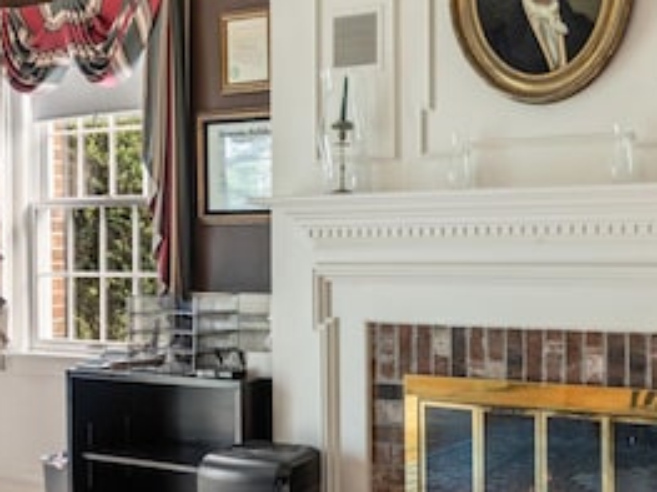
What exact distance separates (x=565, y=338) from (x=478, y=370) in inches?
13.2

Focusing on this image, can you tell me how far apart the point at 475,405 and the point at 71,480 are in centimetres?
191

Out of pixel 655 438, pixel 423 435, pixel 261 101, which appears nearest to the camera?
pixel 655 438

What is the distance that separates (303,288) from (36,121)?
211 cm

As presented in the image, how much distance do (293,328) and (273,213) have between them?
42 centimetres

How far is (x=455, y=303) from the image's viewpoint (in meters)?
3.09

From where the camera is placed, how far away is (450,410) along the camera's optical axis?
10.2ft

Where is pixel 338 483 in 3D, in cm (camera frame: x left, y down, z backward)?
(-4, 84, -337)

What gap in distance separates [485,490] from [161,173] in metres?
2.00

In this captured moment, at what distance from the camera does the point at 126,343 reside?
4.55 meters

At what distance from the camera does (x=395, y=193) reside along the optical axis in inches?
121

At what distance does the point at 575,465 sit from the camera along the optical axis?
284cm

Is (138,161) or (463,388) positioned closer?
(463,388)

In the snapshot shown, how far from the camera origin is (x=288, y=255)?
3499 mm

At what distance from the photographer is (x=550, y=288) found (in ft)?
9.47

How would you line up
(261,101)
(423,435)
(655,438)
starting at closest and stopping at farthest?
(655,438) → (423,435) → (261,101)

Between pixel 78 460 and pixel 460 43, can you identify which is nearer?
pixel 460 43

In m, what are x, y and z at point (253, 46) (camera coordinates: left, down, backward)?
(0.29, -0.82, -4.00)

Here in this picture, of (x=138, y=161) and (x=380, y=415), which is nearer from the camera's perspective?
(x=380, y=415)

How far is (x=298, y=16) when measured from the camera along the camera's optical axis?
350cm

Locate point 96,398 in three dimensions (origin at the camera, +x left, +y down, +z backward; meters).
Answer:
(0.94, 0.64, -4.17)

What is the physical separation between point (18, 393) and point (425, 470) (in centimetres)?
251

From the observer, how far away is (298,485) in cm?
324
